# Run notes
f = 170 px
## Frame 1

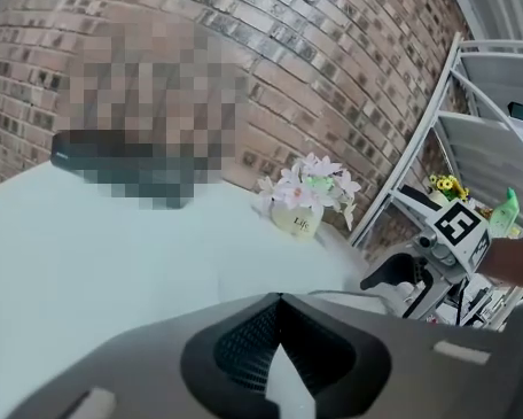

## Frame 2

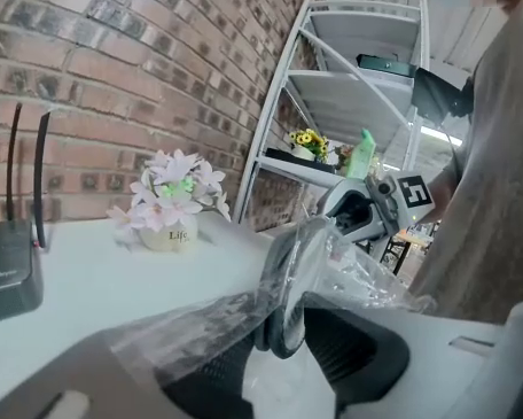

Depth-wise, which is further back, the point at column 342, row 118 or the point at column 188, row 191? point at column 342, row 118
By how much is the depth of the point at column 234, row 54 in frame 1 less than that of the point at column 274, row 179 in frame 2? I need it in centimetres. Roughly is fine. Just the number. 70
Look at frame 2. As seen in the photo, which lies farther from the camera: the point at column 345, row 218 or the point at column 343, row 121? point at column 343, row 121
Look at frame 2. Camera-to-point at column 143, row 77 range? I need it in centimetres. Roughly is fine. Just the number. 31
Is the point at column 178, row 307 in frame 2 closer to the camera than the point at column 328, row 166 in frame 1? yes
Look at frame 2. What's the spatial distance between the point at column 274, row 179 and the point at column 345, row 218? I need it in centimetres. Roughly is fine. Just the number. 81
